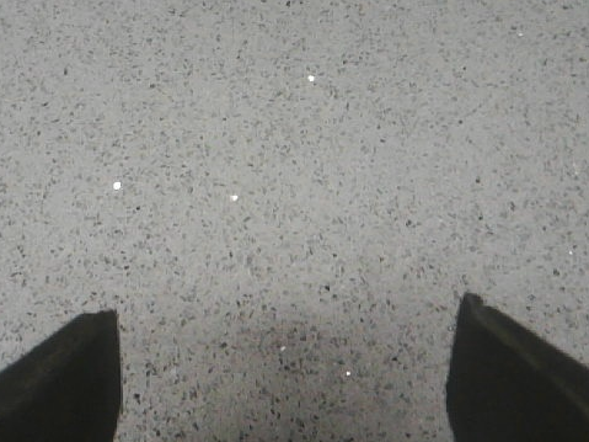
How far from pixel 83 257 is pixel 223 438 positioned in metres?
0.106

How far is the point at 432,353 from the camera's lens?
26.7 cm

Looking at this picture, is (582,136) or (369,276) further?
(582,136)

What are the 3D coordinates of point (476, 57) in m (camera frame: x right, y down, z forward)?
(0.096, -0.087, 0.321)

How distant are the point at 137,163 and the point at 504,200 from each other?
0.595ft

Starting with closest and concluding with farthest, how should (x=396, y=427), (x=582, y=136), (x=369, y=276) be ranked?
(x=396, y=427), (x=369, y=276), (x=582, y=136)

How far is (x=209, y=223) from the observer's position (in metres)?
0.290

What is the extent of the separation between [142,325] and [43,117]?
126 mm

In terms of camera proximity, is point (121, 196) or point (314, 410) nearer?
point (314, 410)

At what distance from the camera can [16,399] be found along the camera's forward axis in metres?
0.079

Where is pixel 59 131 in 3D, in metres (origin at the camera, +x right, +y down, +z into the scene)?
(-0.122, -0.047, 0.310)

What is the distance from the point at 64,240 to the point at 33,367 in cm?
21.4

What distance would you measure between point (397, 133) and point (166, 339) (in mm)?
151

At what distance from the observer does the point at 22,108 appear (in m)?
0.316

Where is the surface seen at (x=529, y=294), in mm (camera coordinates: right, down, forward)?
(105, 33, 275)

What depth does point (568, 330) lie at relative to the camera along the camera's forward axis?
10.58 inches

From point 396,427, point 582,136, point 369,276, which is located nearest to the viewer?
point 396,427

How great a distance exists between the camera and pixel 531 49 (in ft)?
1.055

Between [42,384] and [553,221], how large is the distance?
0.257 metres

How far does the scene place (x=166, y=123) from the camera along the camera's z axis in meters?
0.311

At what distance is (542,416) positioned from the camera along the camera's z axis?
8.5 centimetres

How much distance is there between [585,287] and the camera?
276 mm

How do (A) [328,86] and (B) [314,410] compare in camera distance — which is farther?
(A) [328,86]
